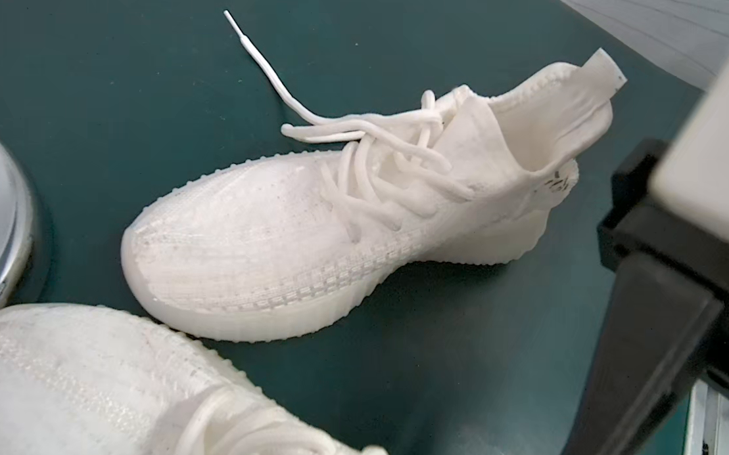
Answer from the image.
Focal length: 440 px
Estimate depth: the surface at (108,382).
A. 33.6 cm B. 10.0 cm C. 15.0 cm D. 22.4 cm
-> C.
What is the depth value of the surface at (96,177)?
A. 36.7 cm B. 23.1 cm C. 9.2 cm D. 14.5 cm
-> B.
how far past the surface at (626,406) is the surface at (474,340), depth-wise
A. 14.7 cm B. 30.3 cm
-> A.
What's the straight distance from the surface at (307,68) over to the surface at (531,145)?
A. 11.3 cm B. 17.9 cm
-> B.
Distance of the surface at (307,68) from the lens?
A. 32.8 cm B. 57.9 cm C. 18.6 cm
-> A.
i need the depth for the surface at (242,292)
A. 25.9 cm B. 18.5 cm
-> B.
